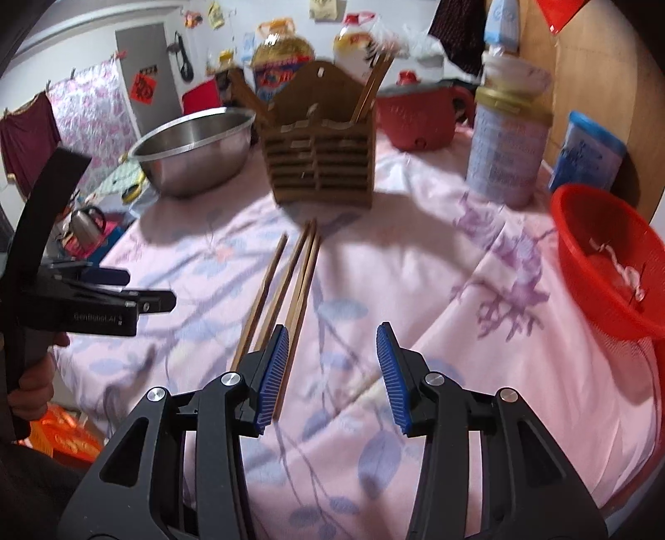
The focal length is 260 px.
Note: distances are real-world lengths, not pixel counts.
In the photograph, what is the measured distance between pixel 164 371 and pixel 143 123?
9.768 feet

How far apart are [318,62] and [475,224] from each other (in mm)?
299

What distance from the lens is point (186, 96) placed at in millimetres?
2136

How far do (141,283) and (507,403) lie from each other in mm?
383

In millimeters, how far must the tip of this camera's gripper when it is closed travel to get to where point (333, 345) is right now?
85

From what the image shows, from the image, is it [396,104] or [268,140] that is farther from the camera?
[396,104]

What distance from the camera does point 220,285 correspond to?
0.264 m

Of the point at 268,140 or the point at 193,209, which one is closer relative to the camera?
the point at 268,140

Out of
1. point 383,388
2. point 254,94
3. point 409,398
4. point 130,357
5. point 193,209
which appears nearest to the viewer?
point 409,398

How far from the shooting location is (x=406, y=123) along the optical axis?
1.339ft

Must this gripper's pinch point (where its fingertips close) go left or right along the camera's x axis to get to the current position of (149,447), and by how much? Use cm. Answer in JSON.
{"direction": "left", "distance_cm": 5.1}

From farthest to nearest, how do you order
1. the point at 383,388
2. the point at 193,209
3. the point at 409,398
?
the point at 193,209 > the point at 383,388 > the point at 409,398

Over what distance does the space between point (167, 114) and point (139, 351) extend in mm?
3196

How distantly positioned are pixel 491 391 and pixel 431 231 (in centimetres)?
20.0

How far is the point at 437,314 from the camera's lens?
220 mm

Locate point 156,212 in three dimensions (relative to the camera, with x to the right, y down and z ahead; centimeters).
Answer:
(-33.1, -10.1, 38.9)

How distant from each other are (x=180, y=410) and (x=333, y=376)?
0.139 metres

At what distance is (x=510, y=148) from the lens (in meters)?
0.268

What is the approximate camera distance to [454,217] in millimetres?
316

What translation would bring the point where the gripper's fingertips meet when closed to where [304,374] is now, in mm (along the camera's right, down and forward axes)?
(-24, 51, 62)

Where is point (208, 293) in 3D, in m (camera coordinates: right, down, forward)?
(-0.138, 0.030, 0.257)

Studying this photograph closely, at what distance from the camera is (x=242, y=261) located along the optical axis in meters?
0.286

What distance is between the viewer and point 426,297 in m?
0.233

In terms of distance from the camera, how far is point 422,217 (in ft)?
1.040

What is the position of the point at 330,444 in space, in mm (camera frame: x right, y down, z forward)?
(-2, 127, 149)

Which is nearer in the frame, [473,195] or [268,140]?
[268,140]

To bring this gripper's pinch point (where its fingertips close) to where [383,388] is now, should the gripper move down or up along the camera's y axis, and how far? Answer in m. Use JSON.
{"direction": "down", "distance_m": 0.058}
